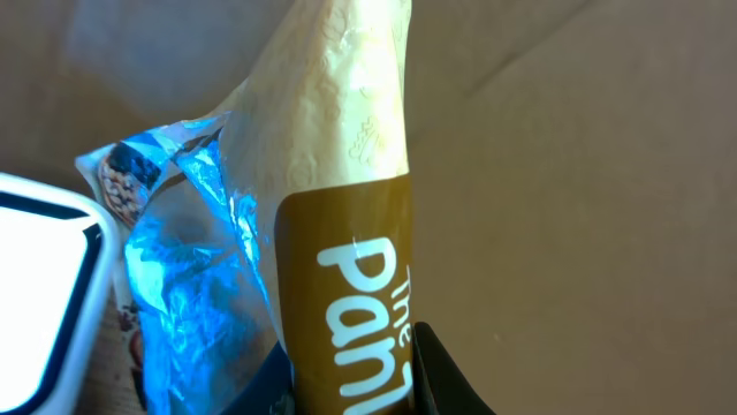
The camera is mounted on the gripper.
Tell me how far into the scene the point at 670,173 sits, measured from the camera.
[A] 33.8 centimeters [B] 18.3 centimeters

B

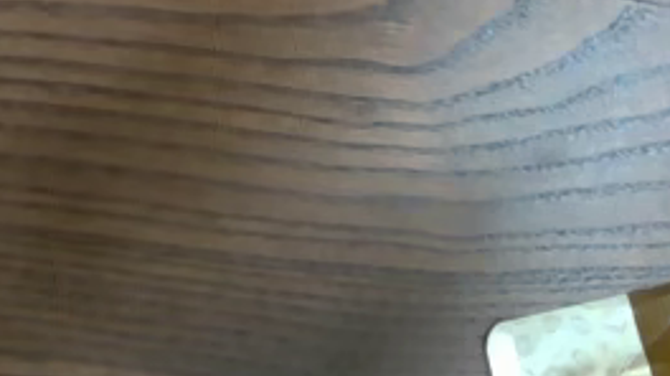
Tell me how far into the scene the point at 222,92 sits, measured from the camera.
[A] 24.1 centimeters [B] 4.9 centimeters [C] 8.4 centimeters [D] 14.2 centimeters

A

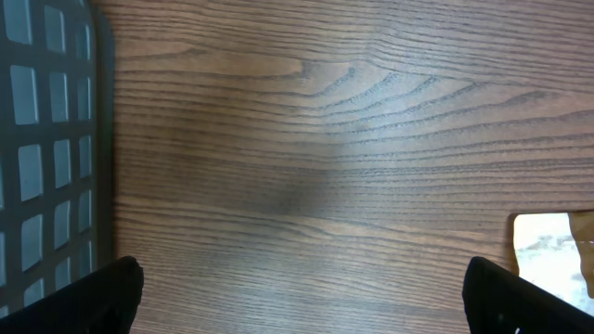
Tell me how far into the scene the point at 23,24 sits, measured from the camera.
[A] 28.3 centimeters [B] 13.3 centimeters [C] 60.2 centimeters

B

